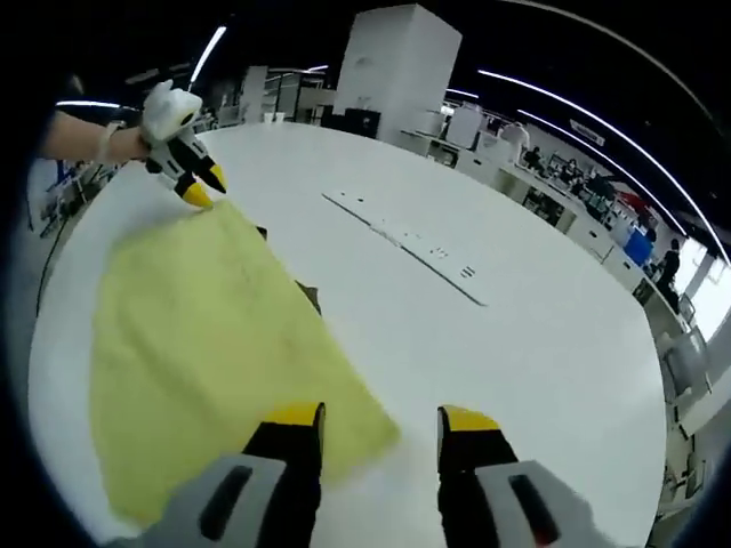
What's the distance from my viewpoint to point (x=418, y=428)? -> 5.3 inches
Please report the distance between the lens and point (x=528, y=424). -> 5.7 inches
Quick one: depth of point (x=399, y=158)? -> 27.9 inches
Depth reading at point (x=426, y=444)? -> 5.0 inches
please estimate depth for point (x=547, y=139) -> 151.0 inches
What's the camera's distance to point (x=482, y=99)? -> 151.4 inches
